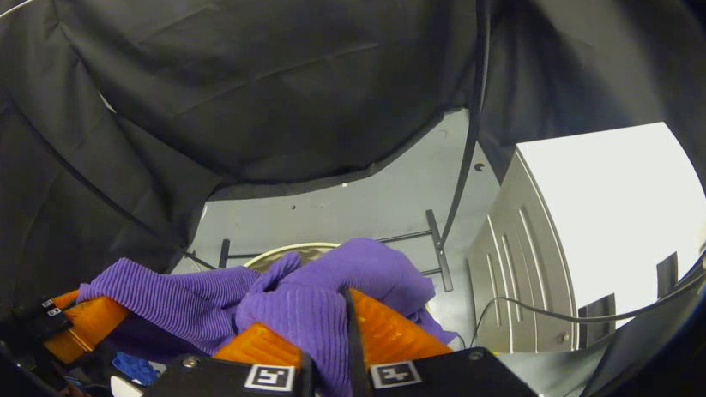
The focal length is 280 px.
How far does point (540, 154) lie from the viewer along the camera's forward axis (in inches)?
13.27

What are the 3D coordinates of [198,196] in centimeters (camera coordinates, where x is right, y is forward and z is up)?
(-71.3, 114.1, -0.7)

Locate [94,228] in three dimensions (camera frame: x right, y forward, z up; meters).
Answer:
(-0.885, 0.643, -0.159)

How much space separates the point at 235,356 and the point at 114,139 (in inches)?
43.35

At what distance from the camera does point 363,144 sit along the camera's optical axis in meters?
1.166

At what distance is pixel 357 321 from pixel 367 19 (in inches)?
37.62

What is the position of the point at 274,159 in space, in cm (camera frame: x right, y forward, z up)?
(-33.2, 112.7, 18.8)

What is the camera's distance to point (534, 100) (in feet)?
2.507

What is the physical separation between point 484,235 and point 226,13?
0.997 meters

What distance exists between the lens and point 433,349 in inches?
3.62

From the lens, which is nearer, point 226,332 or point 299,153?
point 226,332

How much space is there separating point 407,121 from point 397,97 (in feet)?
0.507

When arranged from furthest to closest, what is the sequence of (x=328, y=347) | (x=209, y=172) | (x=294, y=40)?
(x=209, y=172)
(x=294, y=40)
(x=328, y=347)

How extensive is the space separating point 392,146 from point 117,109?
3.895ft

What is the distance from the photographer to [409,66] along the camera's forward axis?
0.924 m

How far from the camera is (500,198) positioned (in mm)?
448

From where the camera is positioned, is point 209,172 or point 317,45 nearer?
point 317,45

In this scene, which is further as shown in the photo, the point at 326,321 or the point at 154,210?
the point at 154,210

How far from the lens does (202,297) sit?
0.397 ft

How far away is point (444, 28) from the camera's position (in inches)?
32.55

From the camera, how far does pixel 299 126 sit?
1.014m

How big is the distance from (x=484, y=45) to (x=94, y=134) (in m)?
1.148

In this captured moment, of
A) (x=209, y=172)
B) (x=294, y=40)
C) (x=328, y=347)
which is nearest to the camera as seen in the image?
(x=328, y=347)
